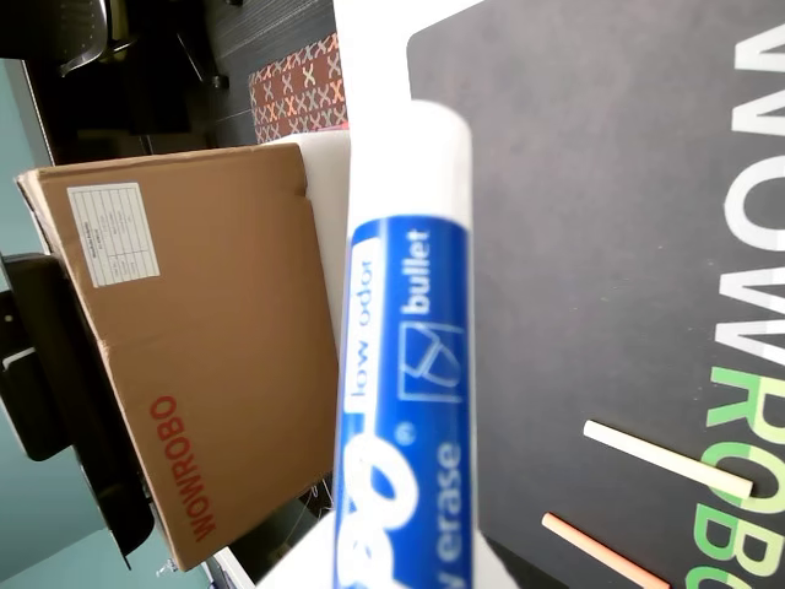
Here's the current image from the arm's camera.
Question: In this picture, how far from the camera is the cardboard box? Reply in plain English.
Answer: The cardboard box appears at a camera distance of 41.1 centimetres.

